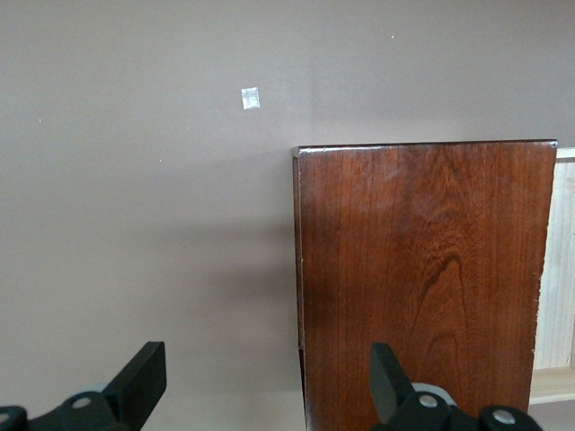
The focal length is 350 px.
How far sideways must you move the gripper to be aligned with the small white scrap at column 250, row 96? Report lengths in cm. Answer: 5.0 cm left
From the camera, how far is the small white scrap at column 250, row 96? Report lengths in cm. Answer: around 51.6 cm
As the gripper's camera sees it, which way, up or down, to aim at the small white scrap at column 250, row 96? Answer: up
